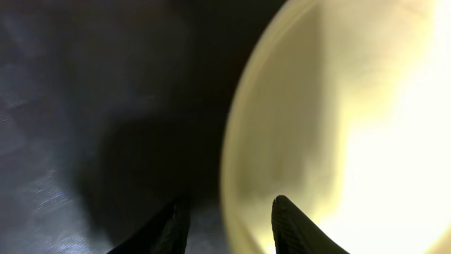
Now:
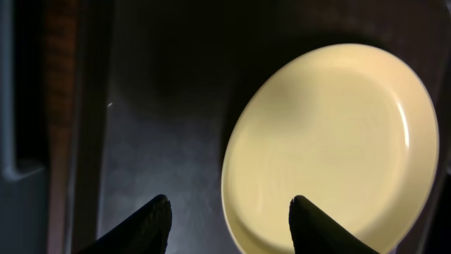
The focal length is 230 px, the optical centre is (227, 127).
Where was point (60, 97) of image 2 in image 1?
out of view
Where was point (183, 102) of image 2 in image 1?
[144, 69]
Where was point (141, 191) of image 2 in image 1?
[20, 220]
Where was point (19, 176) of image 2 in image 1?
out of view
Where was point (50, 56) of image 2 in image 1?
out of view
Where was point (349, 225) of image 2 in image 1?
out of view
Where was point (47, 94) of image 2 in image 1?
out of view
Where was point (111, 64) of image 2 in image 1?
out of view
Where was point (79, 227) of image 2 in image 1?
out of view
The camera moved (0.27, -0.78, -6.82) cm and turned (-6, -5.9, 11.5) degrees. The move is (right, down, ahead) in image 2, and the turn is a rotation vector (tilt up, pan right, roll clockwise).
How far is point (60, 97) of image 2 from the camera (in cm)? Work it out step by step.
Same point in image 1: out of view, so can't triangulate
Estimated depth ≈ 13.4 cm
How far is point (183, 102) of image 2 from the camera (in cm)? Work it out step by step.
Same point in image 1: (144, 69)
Lens distortion: small
Without the rotation = (144, 69) rotated by (6, 5.9, -11.5) degrees = (156, 61)
Parallax in y = 61 - 102 = -41 px
Pixels from centre = 61 - 127 = -66 px
Depth = (focal length · move down - pixels from centre · move ahead) / parallax = (230 · (-0.78) - (-66) · (-6.82)) / (-41) = (-179.4 - 450.12) / (-41) = -629.52 / (-41) = 15.4 cm
